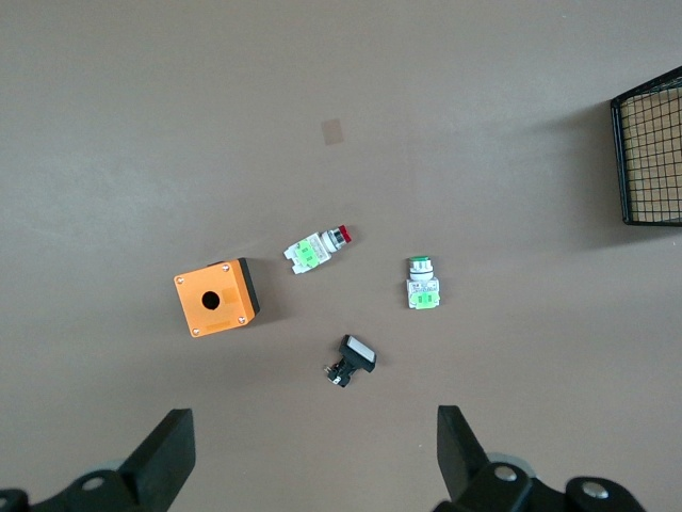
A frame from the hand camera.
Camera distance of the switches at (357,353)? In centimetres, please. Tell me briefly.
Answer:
The distance between the lens and the switches at (357,353) is 52.2 cm.
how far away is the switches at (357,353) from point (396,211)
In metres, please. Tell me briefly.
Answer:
Measured point to point, point (396,211) and the switches at (357,353) are 0.187 m apart.
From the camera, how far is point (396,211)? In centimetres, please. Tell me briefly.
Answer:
Point (396,211) lies at roughly 52.8 cm from the camera.
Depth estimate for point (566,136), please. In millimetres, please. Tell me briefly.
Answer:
Relative to the camera, point (566,136) sits at a depth of 510 mm.
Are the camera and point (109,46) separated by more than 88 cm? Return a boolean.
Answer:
False
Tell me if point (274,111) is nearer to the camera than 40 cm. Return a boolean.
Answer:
False
